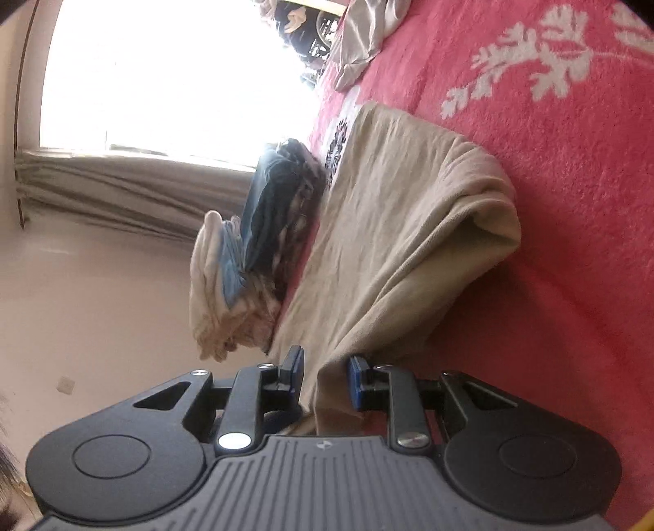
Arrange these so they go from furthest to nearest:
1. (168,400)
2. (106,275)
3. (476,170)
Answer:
(106,275) > (476,170) > (168,400)

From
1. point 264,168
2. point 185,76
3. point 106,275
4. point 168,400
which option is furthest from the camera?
point 185,76

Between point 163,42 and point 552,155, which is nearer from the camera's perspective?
point 552,155

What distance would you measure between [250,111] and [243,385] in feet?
8.591

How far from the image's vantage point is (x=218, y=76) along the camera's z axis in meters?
1.955

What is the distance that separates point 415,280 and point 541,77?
133mm

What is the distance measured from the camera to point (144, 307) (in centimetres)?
157.6

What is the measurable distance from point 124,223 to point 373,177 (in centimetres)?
206.8

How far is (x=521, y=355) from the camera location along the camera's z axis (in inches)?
4.36

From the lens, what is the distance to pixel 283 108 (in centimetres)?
222.0

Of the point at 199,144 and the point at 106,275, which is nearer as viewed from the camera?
the point at 106,275

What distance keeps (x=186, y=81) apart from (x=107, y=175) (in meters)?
1.075

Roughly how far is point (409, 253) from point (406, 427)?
73mm

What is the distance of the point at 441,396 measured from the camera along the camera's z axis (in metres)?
0.082

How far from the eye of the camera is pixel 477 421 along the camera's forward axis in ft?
0.199

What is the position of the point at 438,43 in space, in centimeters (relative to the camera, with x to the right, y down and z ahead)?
(10.3, -21.9, 20.2)

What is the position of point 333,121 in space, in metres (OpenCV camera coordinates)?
(0.014, -0.308, 0.533)

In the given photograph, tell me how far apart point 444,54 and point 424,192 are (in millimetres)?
148

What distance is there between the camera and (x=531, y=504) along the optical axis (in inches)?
1.33

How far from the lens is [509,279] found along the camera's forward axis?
0.406 ft

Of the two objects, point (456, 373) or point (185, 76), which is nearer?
point (456, 373)

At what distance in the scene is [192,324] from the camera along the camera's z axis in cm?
65.0

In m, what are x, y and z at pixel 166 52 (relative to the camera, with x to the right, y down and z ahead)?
(-1.331, -1.906, 1.743)
